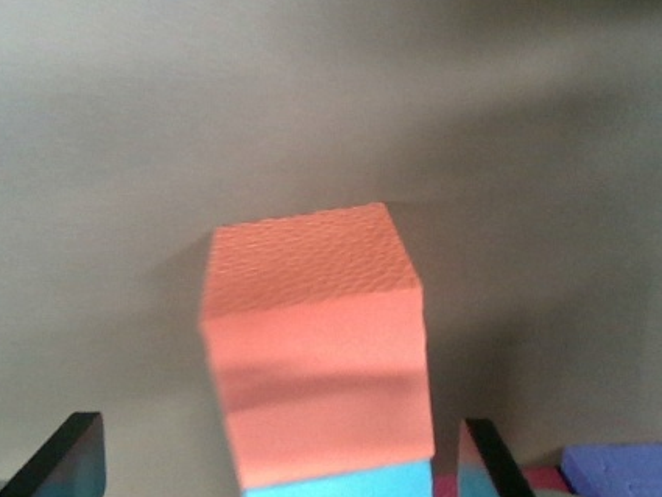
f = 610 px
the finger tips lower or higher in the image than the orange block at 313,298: lower
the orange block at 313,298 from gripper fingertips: 1.8 in
